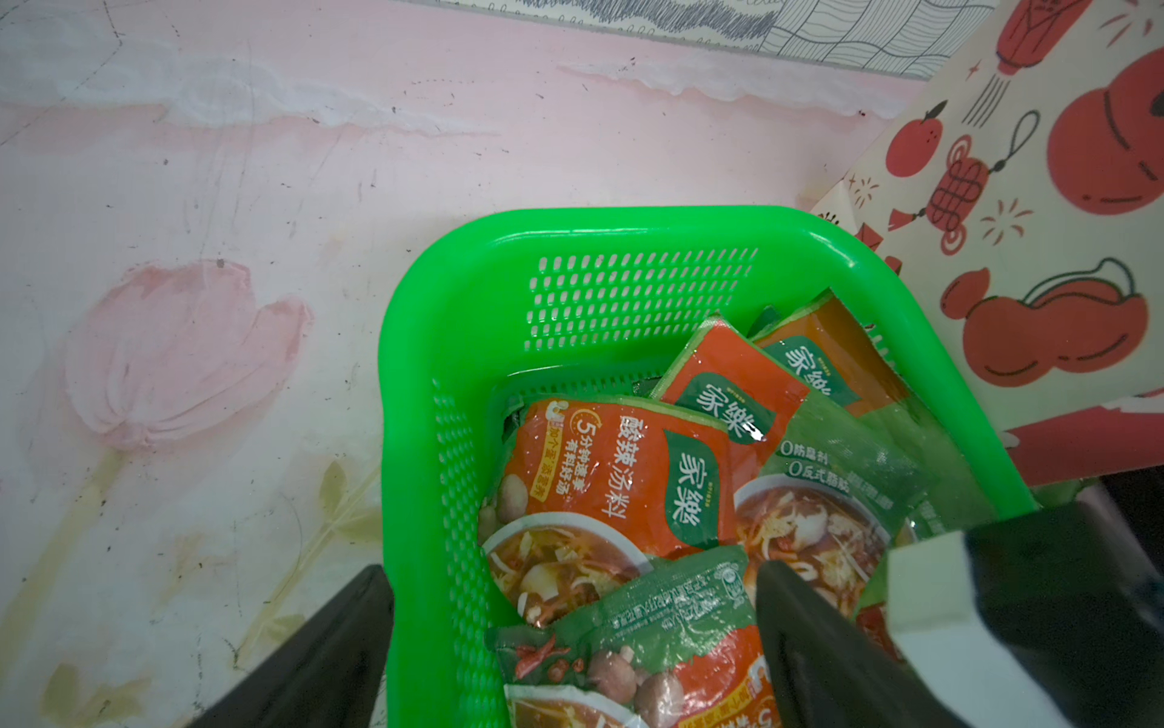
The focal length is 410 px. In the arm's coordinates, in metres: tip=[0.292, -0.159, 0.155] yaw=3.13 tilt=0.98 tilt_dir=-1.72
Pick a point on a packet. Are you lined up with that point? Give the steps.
Packet: at (612, 494)
Going straight down, the gripper lands at: (531, 587)
Offset right in the image ≈ 0.033 m
Offset up in the image ≈ 0.034 m
Image right, in the arm's axes = (cos(yaw), sin(yaw)) = (cos(3.13), sin(3.13)) = (-1.000, 0.012)
Image up, in the arm's axes = (-sin(yaw), cos(yaw)) = (-0.012, -1.000)
Move = offset right * image right + offset up * image up = 0.033 * (-1.000, 0.012) + 0.034 * (-0.012, -1.000) = (-0.033, -0.034) m
Goal = tip + move = (0.292, -0.159) + (-0.033, -0.034) = (0.259, -0.193) m
Length of the move = sqrt((-0.033)^2 + (-0.034)^2) = 0.047 m
Lined up (within 0.02 m)? 0.047 >= 0.02, so no
